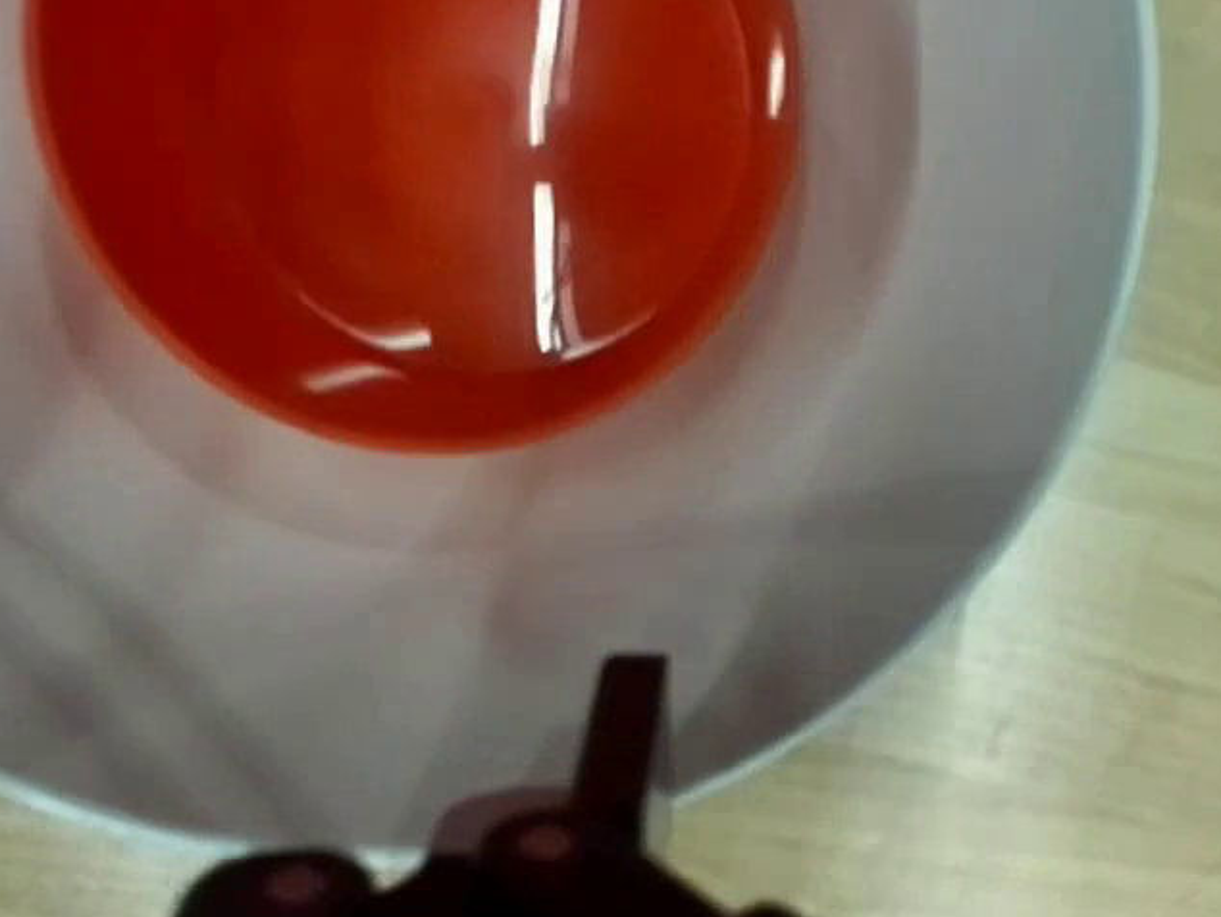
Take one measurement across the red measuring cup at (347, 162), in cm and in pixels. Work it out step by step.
True size ≈ 11.0 cm
Edges: (49, 162), (796, 162)
Size in the image = 796 - 49 = 747 px
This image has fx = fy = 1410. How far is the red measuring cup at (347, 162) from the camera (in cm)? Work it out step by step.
Depth = focal length × true size / size in the image = 1410 × 11.0 / 747 = 20.8 cm
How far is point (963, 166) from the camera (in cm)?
19.9
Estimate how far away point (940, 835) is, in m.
0.255
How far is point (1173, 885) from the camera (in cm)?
26.3
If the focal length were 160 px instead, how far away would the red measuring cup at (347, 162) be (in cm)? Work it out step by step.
Depth = focal length × true size / size in the image = 160 × 11.0 / 747 = 2.4 cm
